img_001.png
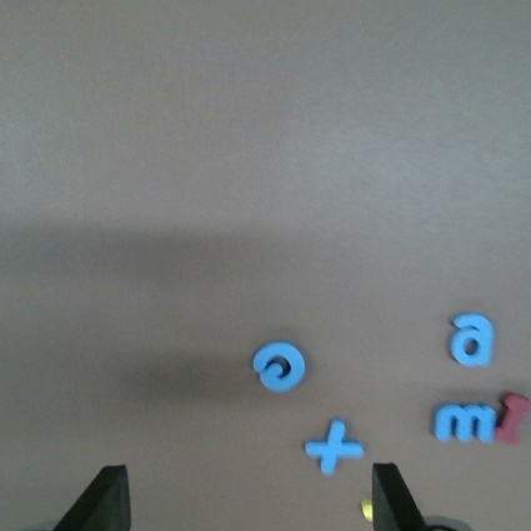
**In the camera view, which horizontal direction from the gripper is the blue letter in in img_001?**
Right.

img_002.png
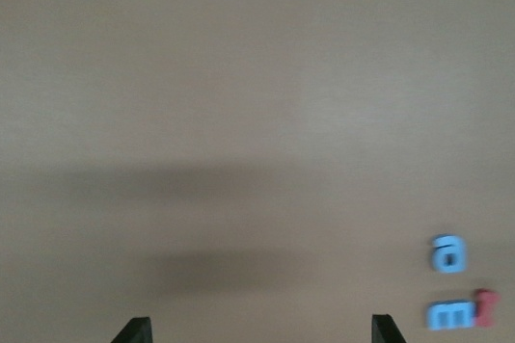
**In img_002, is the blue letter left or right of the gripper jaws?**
Right.

